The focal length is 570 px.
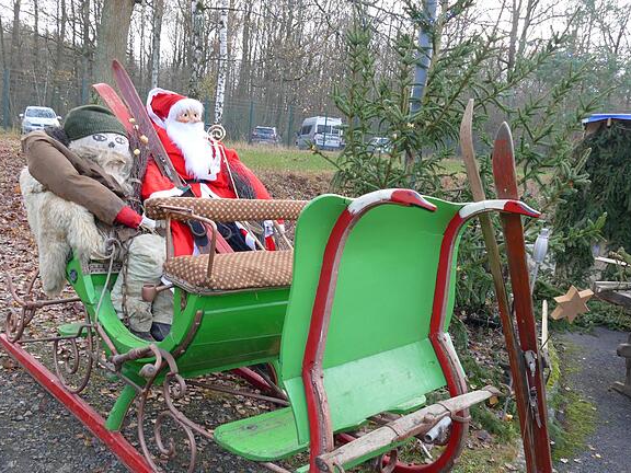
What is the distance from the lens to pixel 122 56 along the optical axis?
34.1 ft

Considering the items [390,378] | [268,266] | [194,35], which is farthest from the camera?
[194,35]

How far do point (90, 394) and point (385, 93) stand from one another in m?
3.08

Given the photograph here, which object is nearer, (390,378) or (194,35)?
(390,378)

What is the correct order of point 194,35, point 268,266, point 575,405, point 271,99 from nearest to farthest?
point 268,266 < point 575,405 < point 194,35 < point 271,99

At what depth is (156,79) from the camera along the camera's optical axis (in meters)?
16.6

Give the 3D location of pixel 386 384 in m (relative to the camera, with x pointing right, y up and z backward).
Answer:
(0.26, -0.54, -2.08)

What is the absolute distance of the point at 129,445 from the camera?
8.99 feet

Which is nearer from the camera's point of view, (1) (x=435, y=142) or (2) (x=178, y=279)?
(2) (x=178, y=279)

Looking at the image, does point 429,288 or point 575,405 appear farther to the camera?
point 575,405

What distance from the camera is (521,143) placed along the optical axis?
420 centimetres

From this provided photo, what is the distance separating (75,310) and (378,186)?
2.73 meters

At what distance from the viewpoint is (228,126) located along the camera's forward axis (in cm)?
2241

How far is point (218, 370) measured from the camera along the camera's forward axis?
2.88 m

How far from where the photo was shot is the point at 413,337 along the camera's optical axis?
7.34ft

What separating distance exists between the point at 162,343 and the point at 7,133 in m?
15.8

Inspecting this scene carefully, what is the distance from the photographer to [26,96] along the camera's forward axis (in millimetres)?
20838

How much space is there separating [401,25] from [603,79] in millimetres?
12565

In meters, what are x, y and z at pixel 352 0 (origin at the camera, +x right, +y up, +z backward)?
(0.34, 2.19, -5.34)

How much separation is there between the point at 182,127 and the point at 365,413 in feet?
7.45

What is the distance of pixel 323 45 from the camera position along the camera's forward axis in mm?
15518

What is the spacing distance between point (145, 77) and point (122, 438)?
1076 inches

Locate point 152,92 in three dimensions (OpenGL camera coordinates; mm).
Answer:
(-1068, 946, -3759)
